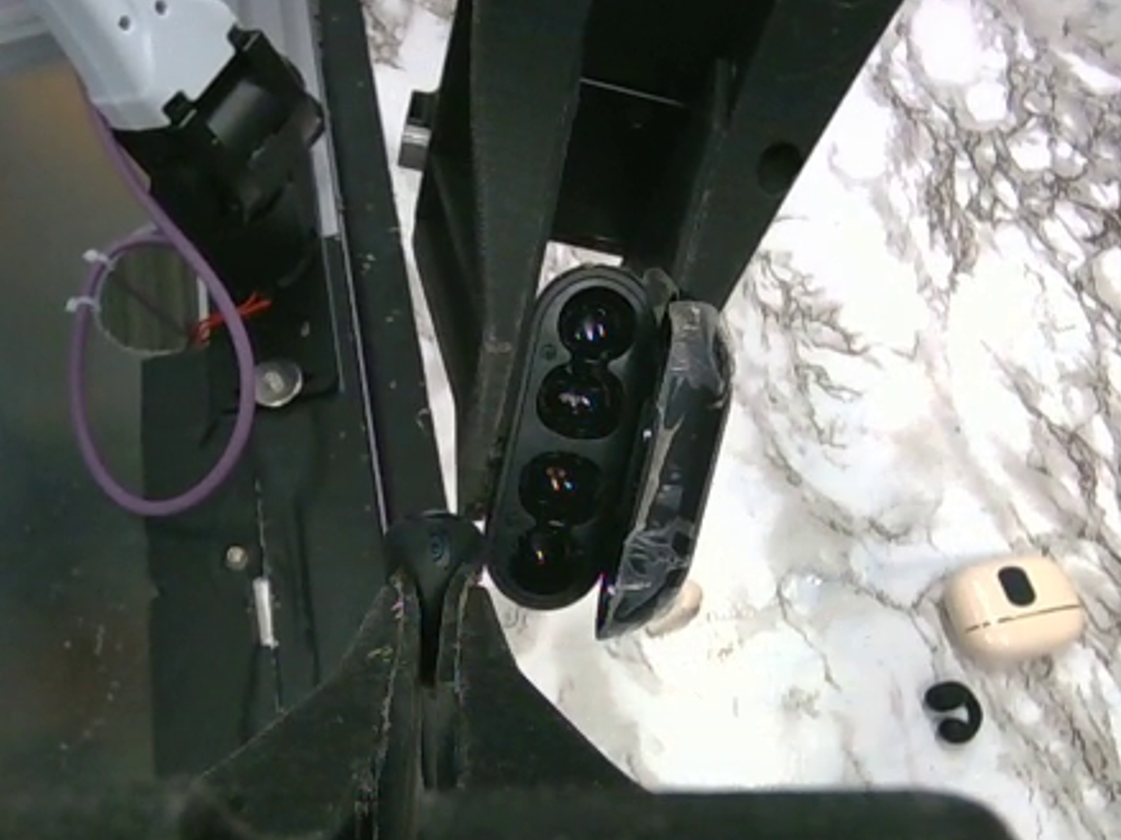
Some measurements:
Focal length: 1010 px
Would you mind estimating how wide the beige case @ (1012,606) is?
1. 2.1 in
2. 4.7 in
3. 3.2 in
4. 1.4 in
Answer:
1
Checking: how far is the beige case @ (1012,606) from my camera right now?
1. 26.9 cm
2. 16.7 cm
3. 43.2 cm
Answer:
3
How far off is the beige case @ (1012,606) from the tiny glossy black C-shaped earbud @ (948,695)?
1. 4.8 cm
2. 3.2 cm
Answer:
1
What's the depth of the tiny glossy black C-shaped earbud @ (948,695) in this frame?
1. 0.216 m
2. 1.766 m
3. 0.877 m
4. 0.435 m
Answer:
4
